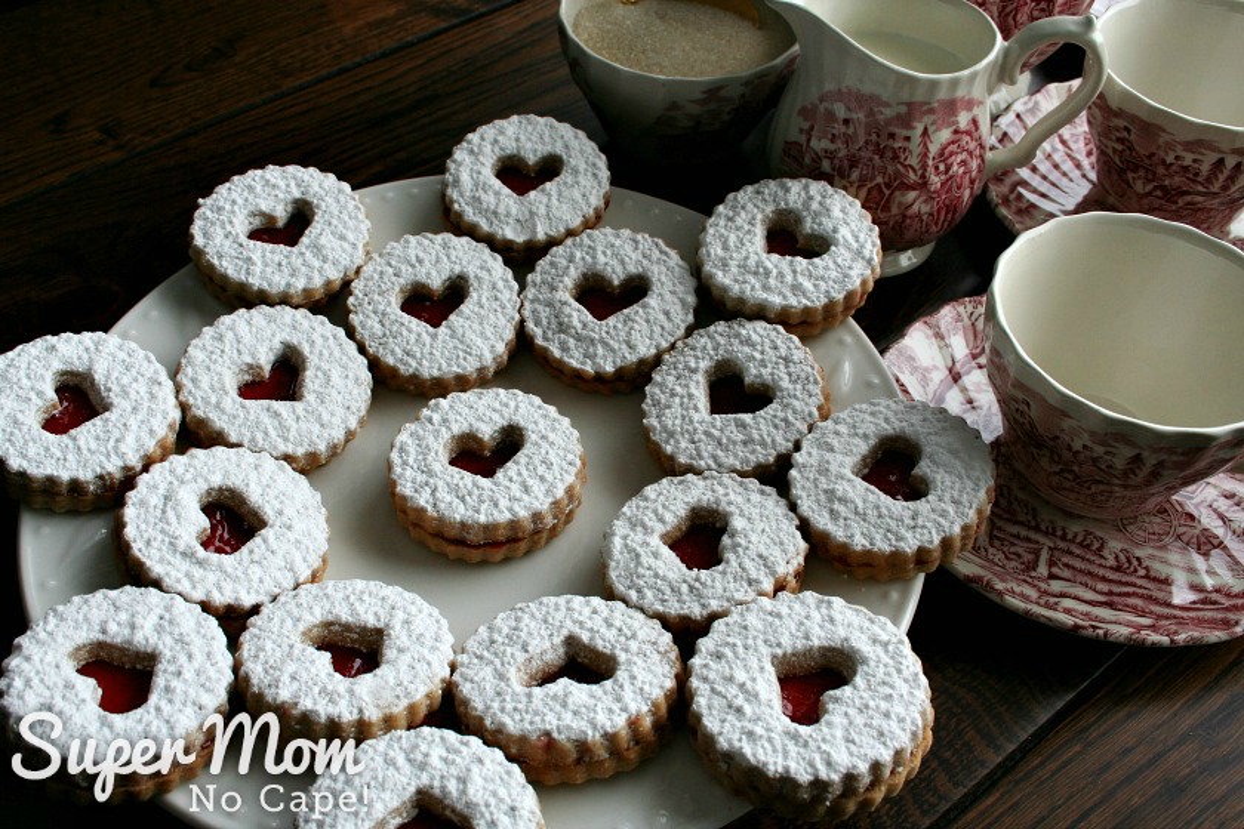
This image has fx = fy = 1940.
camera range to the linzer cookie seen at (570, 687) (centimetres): 46
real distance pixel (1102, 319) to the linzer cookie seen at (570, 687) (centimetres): 20
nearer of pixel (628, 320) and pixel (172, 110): pixel (628, 320)
